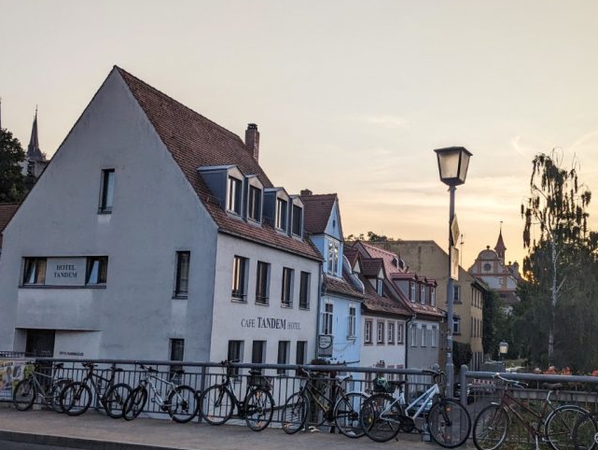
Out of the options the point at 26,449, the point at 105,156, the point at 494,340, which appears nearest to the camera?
the point at 26,449

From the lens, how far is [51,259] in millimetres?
27101

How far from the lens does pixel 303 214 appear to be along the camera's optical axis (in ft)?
111

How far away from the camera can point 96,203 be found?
87.3 feet

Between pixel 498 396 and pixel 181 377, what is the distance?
716 centimetres

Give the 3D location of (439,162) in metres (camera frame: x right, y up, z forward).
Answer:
(2.62, 1.15, 12.32)

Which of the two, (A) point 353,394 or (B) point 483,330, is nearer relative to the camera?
(A) point 353,394

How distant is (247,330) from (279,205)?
6.71 m

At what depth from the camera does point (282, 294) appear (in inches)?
1155

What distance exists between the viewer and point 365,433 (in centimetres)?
1144

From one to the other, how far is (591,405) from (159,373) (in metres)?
8.91

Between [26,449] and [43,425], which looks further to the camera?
[43,425]

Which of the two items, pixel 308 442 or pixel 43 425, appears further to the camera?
pixel 43 425

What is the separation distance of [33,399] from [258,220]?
1414 cm

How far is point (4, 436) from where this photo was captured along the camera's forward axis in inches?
482

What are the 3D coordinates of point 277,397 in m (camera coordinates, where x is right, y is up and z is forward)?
(-0.42, -3.40, 13.14)

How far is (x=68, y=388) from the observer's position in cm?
1545

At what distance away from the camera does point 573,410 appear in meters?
9.37

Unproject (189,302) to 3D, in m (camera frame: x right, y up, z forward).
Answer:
(-3.84, -2.75, 24.10)

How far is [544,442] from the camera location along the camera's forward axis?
9965mm

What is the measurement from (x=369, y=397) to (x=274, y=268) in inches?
678

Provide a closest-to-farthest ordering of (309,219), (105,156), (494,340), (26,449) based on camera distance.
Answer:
(26,449) < (105,156) < (309,219) < (494,340)

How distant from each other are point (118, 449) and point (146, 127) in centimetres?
1701
